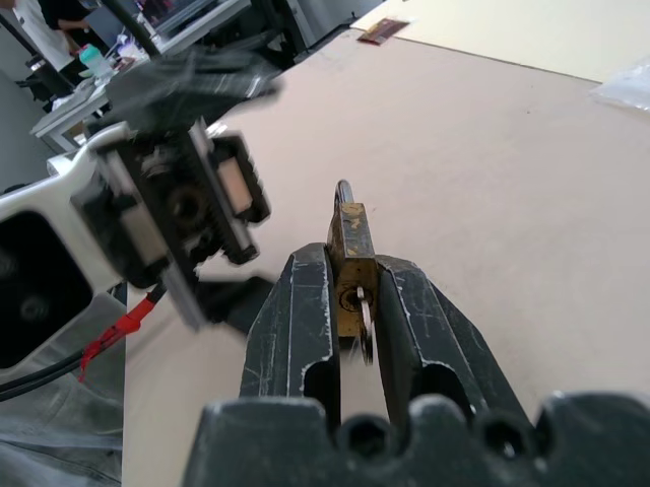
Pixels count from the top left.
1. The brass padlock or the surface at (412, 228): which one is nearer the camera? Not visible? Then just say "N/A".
the brass padlock
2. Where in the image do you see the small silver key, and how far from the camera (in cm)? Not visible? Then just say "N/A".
(365, 329), 8 cm
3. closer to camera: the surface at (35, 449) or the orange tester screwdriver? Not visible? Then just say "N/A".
N/A
